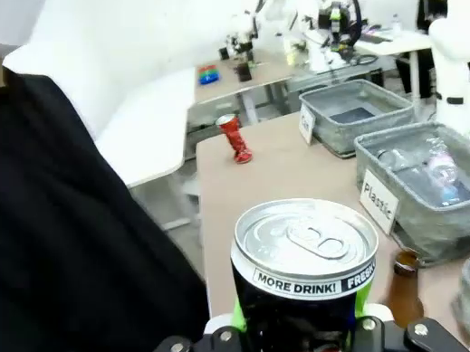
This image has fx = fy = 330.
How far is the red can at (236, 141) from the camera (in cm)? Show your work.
Physical size ≈ 13.8 cm
Edges: (223, 115), (247, 162)
Size in the image = √((247 - 223)² + (162 - 115)²) = 53 px
Depth = focal length × physical size / size in the image = 330 × 13.8 / 53 = 85.9 cm
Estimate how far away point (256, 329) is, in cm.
11.7
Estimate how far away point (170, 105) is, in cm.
180.6
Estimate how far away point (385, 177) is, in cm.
52.5
